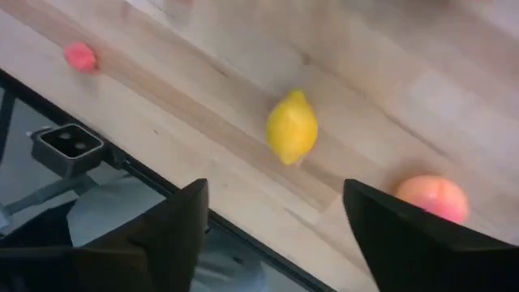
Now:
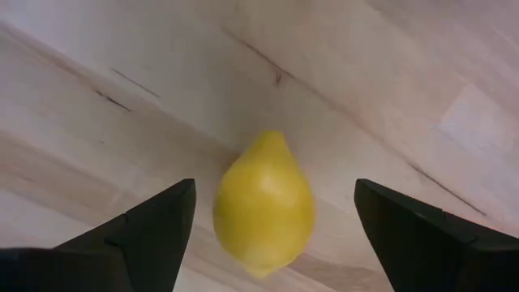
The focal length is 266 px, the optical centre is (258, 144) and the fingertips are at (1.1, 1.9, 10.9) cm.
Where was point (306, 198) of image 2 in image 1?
[312, 125]
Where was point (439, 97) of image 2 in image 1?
[408, 73]
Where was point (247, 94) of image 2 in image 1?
[287, 69]
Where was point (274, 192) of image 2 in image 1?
[296, 121]
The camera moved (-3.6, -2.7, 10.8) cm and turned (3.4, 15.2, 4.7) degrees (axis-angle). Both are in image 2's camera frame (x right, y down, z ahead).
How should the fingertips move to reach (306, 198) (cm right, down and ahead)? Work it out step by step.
Match in image 1: (312, 125)
Lens distortion: small
Corrected for the turn = (312, 125) rotated by (-3.4, -15.2, -4.7) degrees = (240, 140)
Parallax in x = 240 - 306 = -66 px
Pixels from centre = 240 - 258 = -18 px
Depth = (focal length * move right - pixels from centre * move ahead) / parallax = (266 * (-3.6) - (-18) * 10.8) / (-66) = (-957.6 - (-194.4)) / (-66) = -763.2 / (-66) = 11.6 cm
Right of the camera = (x - centre x) * depth / focal length = (306 - 258) * 11.6 / 266 = 2.1 cm
Down from the camera = (y - centre y) * depth / focal length = (198 - 144) * 11.6 / 266 = 2.4 cm
From the fingertips = (right, down, depth) - fingertips = (2.1, 2.4, 11.6) - (1.1, 1.9, 10.9) = (1.0, 0.5, 0.7) cm
Would closing now pinch that exact spot? yes
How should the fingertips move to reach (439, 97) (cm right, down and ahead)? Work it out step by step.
Match in image 1: (408, 73)
Lens distortion: small
Corrected for the turn = (408, 73) rotated by (-3.4, -15.2, -4.7) degrees = (319, 88)
Parallax in x = 319 - 439 = -120 px
Pixels from centre = 319 - 258 = 61 px
Depth = (focal length * move right - pixels from centre * move ahead) / parallax = (266 * (-3.6) - 61 * 10.8) / (-120) = (-957.6 - 658.8) / (-120) = -1616.4 / (-120) = 13.5 cm
Right of the camera = (x - centre x) * depth / focal length = (439 - 258) * 13.5 / 266 = 9.2 cm
Down from the camera = (y - centre y) * depth / focal length = (97 - 144) * 13.5 / 266 = -2.4 cm
From the fingertips = (right, down, depth) - fingertips = (9.2, -2.4, 13.5) - (1.1, 1.9, 10.9) = (8.1, -4.3, 2.6) cm
Would closing now pinch that exact spot? no
